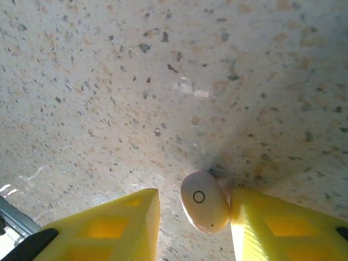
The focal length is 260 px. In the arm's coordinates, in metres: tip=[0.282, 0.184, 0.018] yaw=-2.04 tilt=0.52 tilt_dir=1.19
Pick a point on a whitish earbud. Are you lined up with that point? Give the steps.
Whitish earbud: pixel (204, 200)
Where the gripper would land: (194, 201)
Offset right in the picture ≈ 0.004 m
Offset up in the picture ≈ 0.002 m
Picture right, in the arm's axes = (cos(yaw), sin(yaw)) = (cos(-2.04), sin(-2.04)) = (-0.452, -0.892)
Picture up, in the arm's axes = (-sin(yaw), cos(yaw)) = (0.892, -0.452)
Move = offset right · picture right + offset up · picture up = 0.004 · (-0.452, -0.892) + 0.002 · (0.892, -0.452) = (0.000, -0.004) m
Target = tip + move = (0.282, 0.184) + (0.000, -0.004) = (0.282, 0.180) m
Length of the move = √(0.000² + (-0.004)²) = 0.004 m
Lined up (within 0.02 m)? 0.004 < 0.02, so yes
